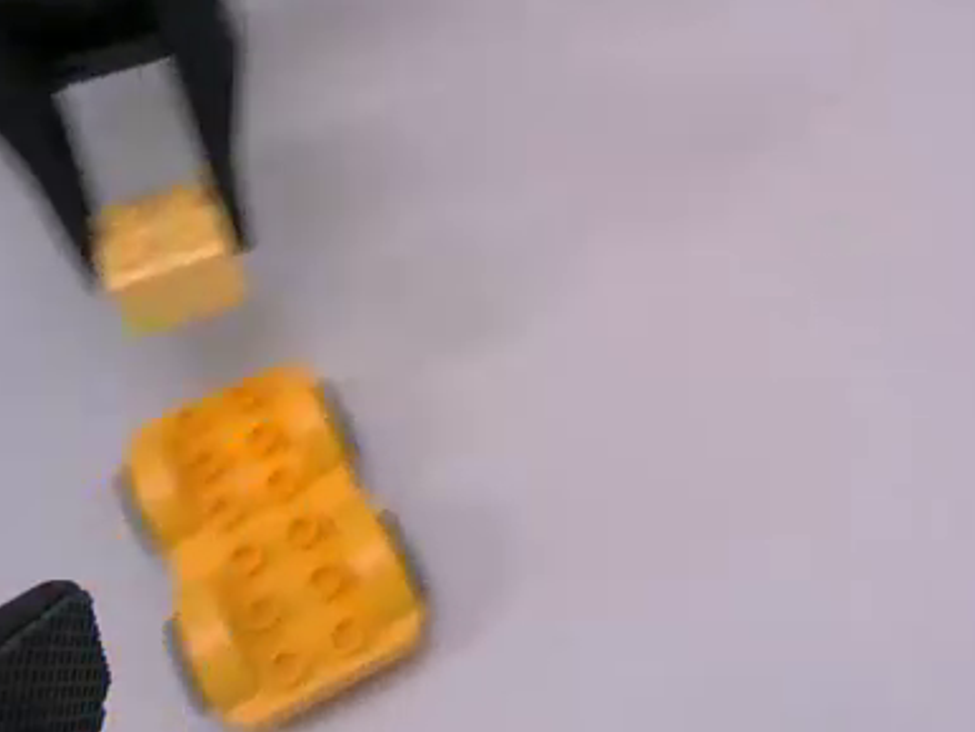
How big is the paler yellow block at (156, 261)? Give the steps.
Physical size ~ 3.3 cm
Edges: (102, 278), (233, 239)
Size in the image = sqrt((233 - 102)**2 + (278 - 239)**2) = 137 px
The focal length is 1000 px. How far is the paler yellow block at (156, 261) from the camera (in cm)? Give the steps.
Distance from the camera = focal length * physical size / size in the image = 1000 * 3.3 / 137 = 24.1 cm
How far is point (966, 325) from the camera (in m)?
0.34
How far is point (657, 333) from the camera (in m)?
0.33
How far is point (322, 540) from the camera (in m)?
0.26
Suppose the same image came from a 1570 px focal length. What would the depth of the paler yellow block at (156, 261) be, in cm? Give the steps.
Distance from the camera = focal length * physical size / size in the image = 1570 * 3.3 / 137 = 37.8 cm
